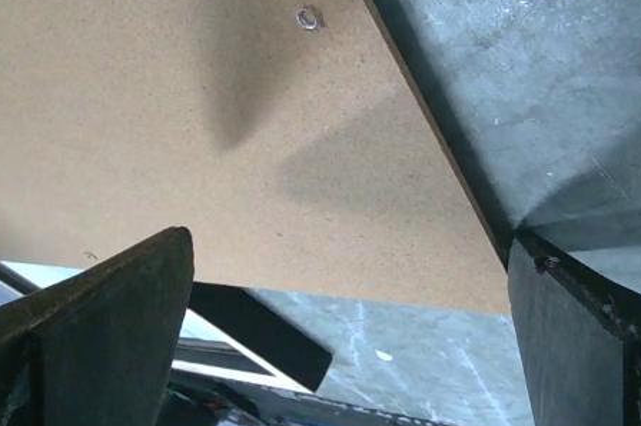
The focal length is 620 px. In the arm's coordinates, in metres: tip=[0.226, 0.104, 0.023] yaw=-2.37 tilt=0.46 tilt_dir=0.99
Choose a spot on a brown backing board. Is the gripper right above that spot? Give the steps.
Brown backing board: at (36, 49)
Going straight down, the gripper lands at: (370, 204)
Offset right in the picture: about -0.096 m
Offset up in the picture: about 0.018 m
Picture right, in the arm's axes = (cos(yaw), sin(yaw)) = (cos(-2.37), sin(-2.37)) = (-0.717, -0.697)
Picture up, in the arm's axes = (-sin(yaw), cos(yaw)) = (0.697, -0.717)
Move = offset right * picture right + offset up * picture up = -0.096 * (-0.717, -0.697) + 0.018 * (0.697, -0.717) = (0.081, 0.054) m
Target = tip + move = (0.226, 0.104) + (0.081, 0.054) = (0.307, 0.158) m
Length of the move = sqrt(0.081^2 + 0.054^2) = 0.097 m
Lined up (within 0.02 m)? 0.097 >= 0.02, so no
